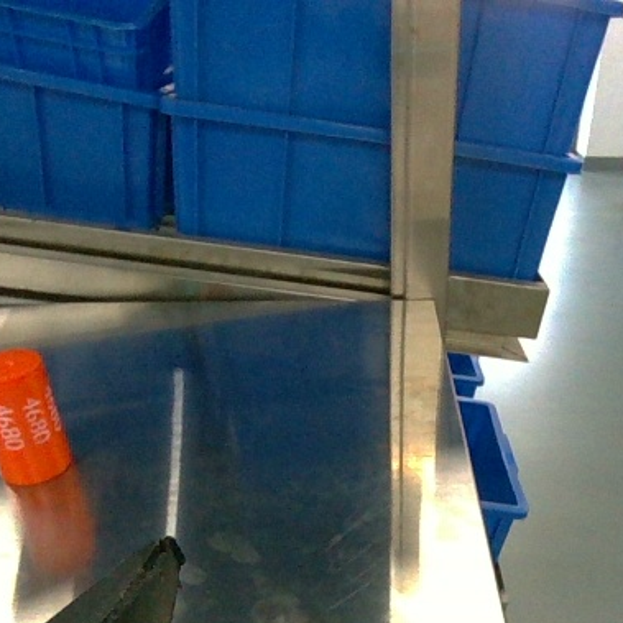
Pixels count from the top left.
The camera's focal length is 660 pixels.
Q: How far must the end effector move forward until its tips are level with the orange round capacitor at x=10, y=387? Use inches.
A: Estimated 11.4 in.
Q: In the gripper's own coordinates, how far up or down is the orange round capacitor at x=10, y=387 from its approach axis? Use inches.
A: The up/down offset of the orange round capacitor at x=10, y=387 from the tool axis, in the tool frame, is 5.0 in down.
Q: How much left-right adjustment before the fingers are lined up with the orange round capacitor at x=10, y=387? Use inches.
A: 9.8 in to the left to line up with the orange round capacitor at x=10, y=387.
